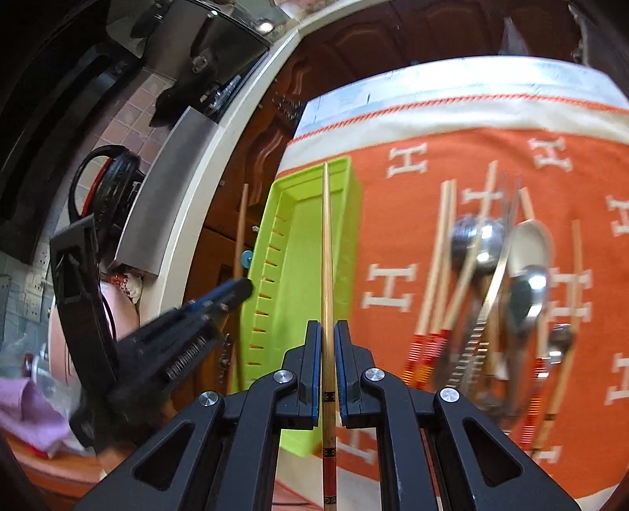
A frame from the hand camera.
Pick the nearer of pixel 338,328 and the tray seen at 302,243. pixel 338,328
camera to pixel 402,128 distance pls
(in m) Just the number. 0.263
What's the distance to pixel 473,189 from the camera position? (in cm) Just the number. 19.4
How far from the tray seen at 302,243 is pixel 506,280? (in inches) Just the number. 9.0
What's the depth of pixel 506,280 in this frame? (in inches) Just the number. 6.1
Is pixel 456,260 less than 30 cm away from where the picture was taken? yes
